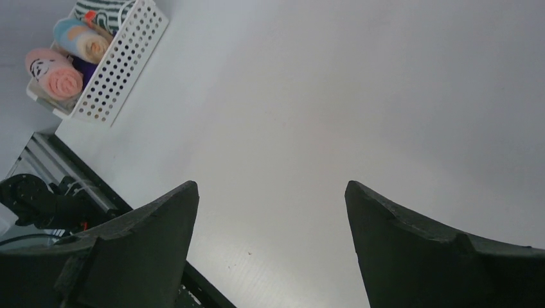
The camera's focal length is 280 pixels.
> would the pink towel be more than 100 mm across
Nope.
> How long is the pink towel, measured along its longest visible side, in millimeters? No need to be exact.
~124 mm.
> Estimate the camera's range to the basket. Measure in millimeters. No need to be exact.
~551 mm.
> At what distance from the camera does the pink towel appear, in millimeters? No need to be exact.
~517 mm.
